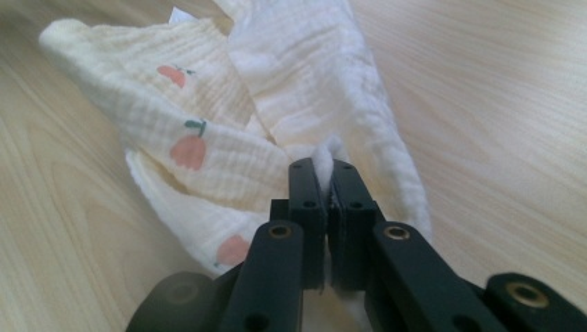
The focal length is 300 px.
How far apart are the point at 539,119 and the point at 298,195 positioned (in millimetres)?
183

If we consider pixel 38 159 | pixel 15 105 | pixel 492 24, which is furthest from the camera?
pixel 492 24

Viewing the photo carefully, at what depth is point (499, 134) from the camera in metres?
0.177

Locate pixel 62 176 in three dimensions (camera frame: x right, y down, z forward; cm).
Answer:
(-13.2, 0.6, 17.1)

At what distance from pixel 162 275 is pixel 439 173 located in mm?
151

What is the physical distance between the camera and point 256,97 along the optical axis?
0.616 feet

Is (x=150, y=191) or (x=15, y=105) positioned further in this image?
(x=15, y=105)

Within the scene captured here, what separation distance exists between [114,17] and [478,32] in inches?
11.80

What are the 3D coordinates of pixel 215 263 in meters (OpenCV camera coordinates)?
(-0.031, 0.039, 0.119)

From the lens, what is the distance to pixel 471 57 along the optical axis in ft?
0.705

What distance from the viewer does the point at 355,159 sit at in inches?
5.77

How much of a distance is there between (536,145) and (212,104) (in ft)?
0.630

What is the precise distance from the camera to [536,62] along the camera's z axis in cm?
21.0

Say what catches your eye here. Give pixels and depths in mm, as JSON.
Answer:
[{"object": "cloth", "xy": [277, 104], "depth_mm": 180}]

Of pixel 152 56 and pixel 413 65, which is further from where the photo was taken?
pixel 413 65

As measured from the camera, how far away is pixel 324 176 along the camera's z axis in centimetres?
10.1

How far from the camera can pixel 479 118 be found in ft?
0.606

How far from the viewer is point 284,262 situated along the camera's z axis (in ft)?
0.202
